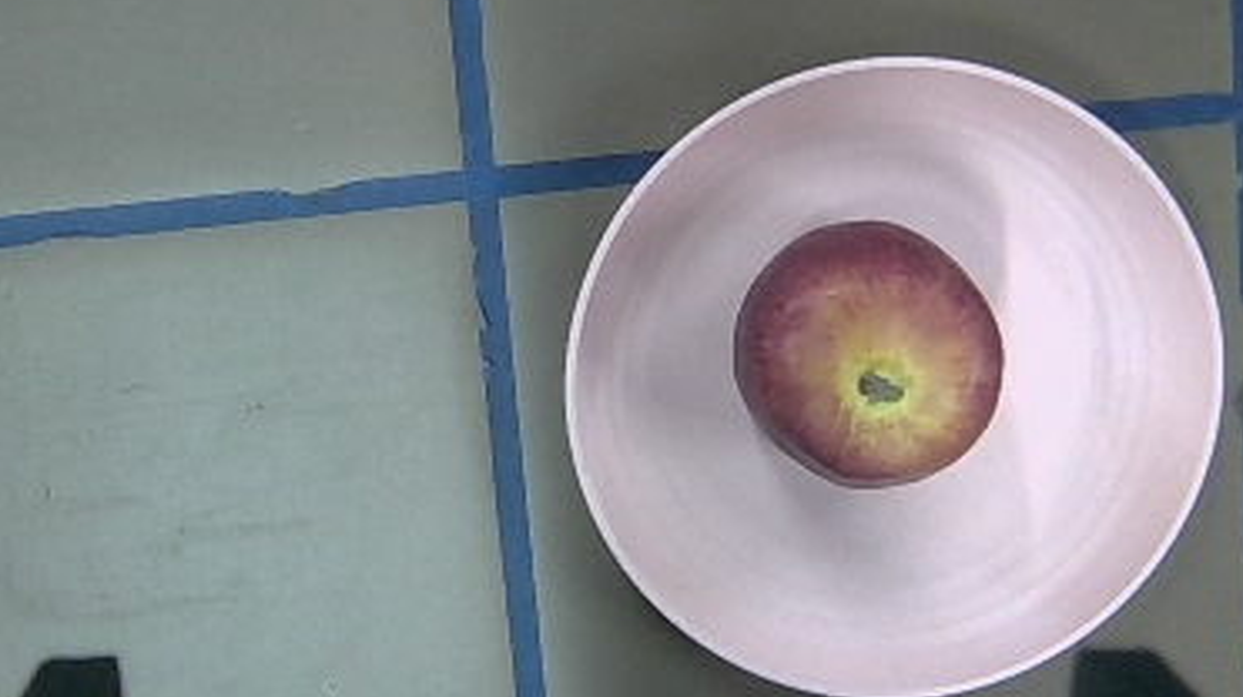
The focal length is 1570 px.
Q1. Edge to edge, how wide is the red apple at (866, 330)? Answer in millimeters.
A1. 74 millimeters.

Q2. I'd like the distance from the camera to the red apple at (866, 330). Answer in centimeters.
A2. 42.8 centimeters.

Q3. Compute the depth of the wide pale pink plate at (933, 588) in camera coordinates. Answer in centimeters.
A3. 50.4 centimeters.

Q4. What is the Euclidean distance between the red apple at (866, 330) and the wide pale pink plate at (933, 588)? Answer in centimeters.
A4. 12.0 centimeters.

